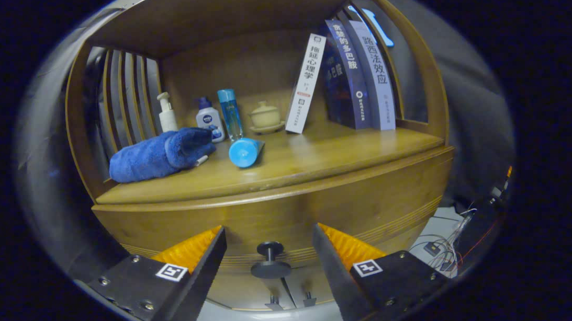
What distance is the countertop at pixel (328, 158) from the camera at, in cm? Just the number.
17.6
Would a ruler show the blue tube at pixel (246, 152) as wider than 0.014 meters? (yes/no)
yes
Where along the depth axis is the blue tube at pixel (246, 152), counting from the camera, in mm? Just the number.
179
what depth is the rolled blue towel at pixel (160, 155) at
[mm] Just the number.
195
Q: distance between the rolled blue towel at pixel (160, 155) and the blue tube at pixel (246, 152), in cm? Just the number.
12.3
